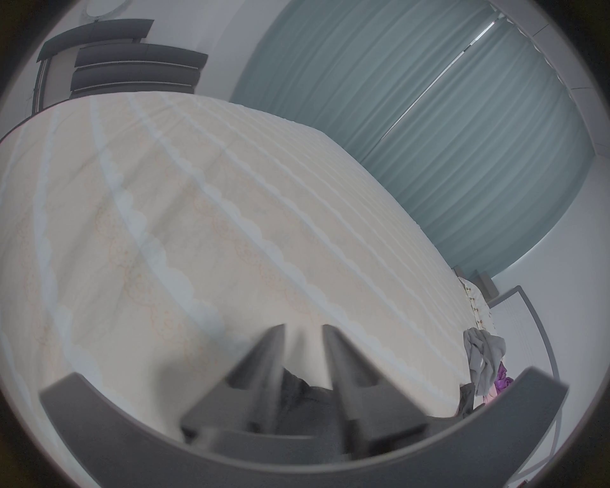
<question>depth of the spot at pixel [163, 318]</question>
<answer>7.2 centimetres</answer>
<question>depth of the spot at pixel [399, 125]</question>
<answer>96.4 centimetres</answer>
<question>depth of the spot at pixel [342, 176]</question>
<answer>46.1 centimetres</answer>
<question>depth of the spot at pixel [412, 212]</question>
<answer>121.6 centimetres</answer>
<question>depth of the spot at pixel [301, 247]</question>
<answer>17.3 centimetres</answer>
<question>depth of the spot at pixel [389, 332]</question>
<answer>17.1 centimetres</answer>
